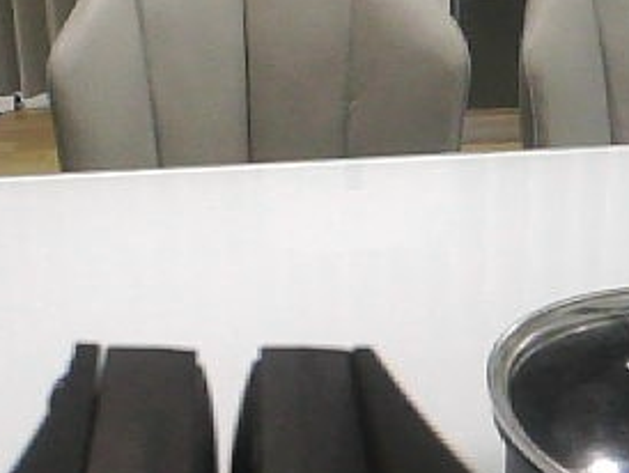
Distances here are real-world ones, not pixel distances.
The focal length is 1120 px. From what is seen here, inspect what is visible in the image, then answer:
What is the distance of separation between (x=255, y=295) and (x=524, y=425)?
32.5cm

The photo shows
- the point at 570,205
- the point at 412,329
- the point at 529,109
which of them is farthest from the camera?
the point at 529,109

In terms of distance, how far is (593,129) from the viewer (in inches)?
51.91

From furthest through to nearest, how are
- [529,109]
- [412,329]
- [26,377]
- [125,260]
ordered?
[529,109], [125,260], [412,329], [26,377]

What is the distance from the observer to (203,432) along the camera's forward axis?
9.7 centimetres

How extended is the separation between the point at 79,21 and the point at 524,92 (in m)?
0.507

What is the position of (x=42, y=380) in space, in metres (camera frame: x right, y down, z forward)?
(-0.139, 0.073, 0.572)

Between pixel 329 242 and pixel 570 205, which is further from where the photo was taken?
pixel 570 205

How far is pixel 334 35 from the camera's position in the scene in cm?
132.9

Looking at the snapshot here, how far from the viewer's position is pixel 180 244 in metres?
0.747

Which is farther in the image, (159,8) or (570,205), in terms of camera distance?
(159,8)

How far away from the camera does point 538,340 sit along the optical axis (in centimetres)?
41.8

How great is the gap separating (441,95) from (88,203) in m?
0.558

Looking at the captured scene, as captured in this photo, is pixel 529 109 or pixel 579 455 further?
pixel 529 109

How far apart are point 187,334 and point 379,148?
73.5 cm

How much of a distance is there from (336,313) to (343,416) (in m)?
0.546

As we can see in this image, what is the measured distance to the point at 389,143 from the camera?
1.316 m

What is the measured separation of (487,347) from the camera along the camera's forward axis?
1.983 ft

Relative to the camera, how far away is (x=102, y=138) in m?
1.261

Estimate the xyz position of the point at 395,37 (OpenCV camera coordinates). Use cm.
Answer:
(9.3, -22.8, 129.0)

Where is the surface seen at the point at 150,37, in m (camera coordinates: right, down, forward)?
(-0.193, -0.234, 1.305)

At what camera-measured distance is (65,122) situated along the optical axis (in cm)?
124.5

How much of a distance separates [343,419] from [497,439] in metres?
0.430
